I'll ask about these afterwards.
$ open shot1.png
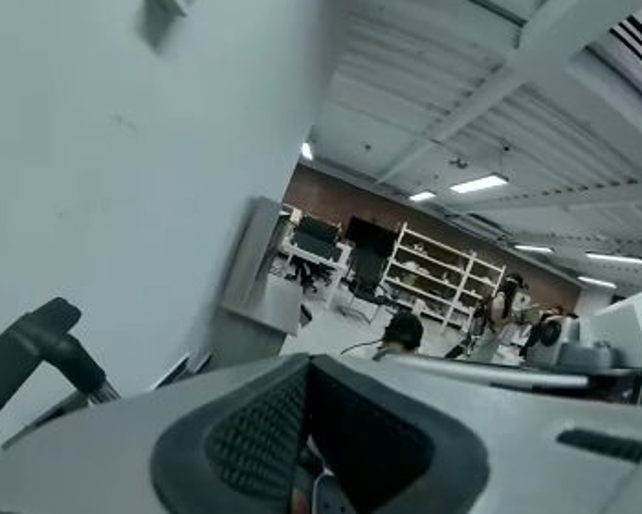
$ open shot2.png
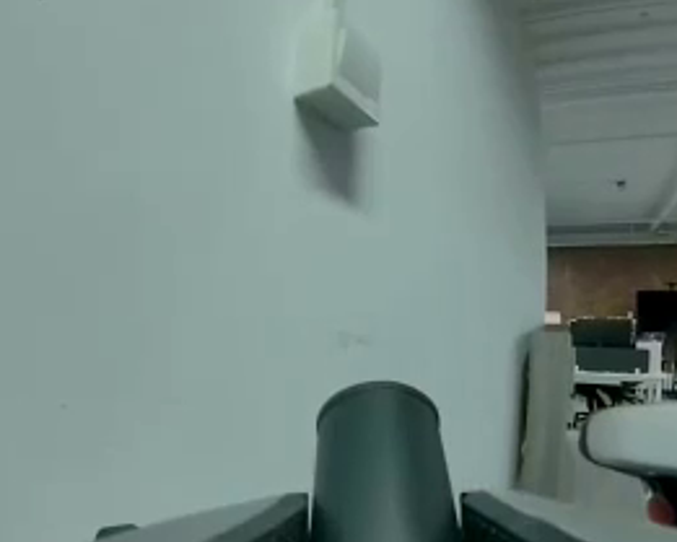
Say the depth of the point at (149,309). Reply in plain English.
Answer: I'd estimate 0.2 m.
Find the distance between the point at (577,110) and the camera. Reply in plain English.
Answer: Depth: 2.4 m.
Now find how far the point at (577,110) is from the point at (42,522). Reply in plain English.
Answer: Estimated: 3.1 m.
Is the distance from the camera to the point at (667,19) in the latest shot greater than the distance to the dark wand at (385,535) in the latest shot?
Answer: yes
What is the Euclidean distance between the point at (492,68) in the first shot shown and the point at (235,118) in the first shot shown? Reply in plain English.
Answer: That's roughly 1.9 m.
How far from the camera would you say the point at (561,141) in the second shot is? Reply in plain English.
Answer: About 2.8 m from the camera.
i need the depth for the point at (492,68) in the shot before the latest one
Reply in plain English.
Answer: Roughly 1.6 m from the viewpoint.
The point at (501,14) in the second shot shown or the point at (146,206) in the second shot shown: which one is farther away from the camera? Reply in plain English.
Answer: The point at (501,14) in the second shot shown, it's more distant.
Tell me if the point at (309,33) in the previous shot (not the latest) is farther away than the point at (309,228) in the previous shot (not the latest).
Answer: no
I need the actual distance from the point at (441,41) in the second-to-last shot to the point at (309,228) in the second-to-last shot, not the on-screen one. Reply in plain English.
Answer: That's roughly 2.7 m.
